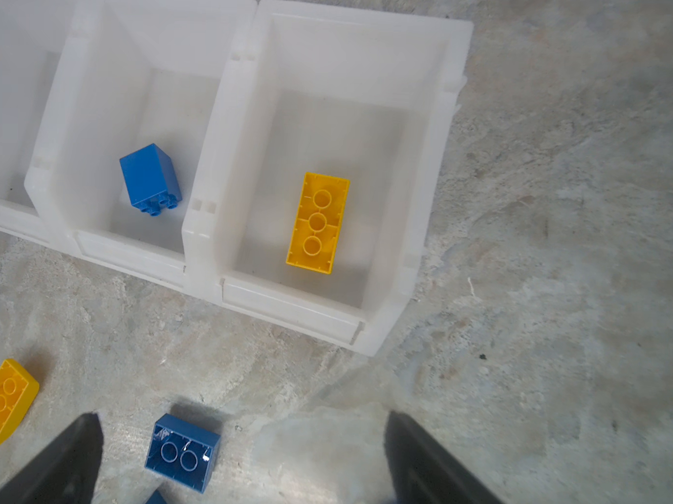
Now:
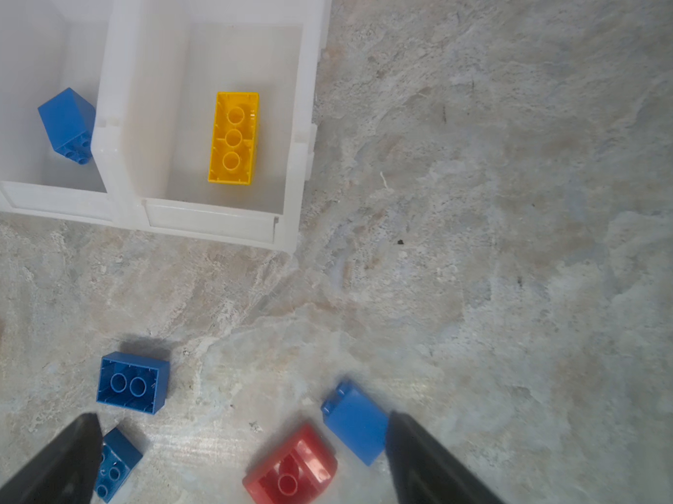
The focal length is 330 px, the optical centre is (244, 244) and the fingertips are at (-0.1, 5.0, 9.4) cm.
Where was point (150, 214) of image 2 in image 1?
[225, 292]
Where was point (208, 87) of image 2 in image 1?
[294, 161]
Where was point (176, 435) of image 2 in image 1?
out of view
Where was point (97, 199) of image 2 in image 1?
[171, 266]
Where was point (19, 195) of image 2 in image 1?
[92, 246]
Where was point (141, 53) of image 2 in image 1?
[243, 138]
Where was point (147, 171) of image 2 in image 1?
[226, 245]
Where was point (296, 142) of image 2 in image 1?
[405, 266]
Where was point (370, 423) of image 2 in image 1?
out of view
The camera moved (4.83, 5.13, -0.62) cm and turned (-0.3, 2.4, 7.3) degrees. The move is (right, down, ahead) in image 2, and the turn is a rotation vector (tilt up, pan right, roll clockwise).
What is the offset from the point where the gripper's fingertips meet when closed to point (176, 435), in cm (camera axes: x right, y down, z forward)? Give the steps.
Same point in image 1: out of view, so can't triangulate
Depth by eye ≈ 25.9 cm
Right of the camera ≈ -5.3 cm
Down from the camera ≈ 14.1 cm
From the fingertips = (right, down, depth) - fingertips = (-5.3, 14.1, 25.9) - (-0.1, 5.0, 9.4) = (-5.2, 9.1, 16.5) cm
Between the fingers? no
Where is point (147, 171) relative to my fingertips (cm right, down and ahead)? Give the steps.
Same point in image 1: (226, 245)
Lens distortion: small
Corrected for the turn = (226, 245) rotated by (0.3, -2.4, -7.3) degrees = (212, 246)
Shift in y = 246 - 171 = 75 px
Pixels from centre = 246 - 244 = 2 px
Depth = (focal length * move down - pixels from centre * move ahead) / shift = (330 * 5.13 - 2 * (-0.62)) / 75 = (1692.9 - (-1.24)) / 75 = 1694.14 / 75 = 22.6 cm
Right of the camera ≈ -6.6 cm
Down from the camera ≈ -4.7 cm
From the fingertips = (right, down, depth) - fingertips = (-6.6, -4.7, 22.6) - (-0.1, 5.0, 9.4) = (-6.5, -9.7, 13.2) cm
Between the fingers? no
